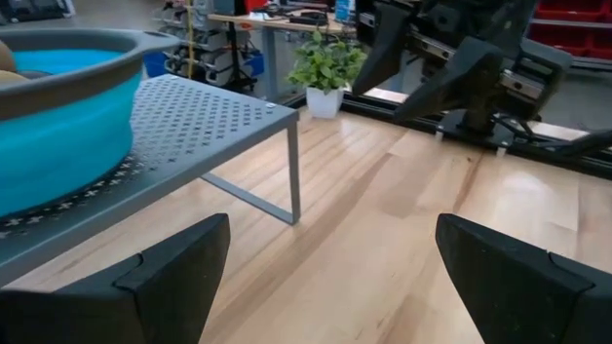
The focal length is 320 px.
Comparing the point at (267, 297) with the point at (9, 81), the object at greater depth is the point at (267, 297).
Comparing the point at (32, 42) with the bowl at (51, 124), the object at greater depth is the point at (32, 42).
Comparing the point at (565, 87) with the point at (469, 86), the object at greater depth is the point at (565, 87).
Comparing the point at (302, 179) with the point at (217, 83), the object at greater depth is the point at (217, 83).
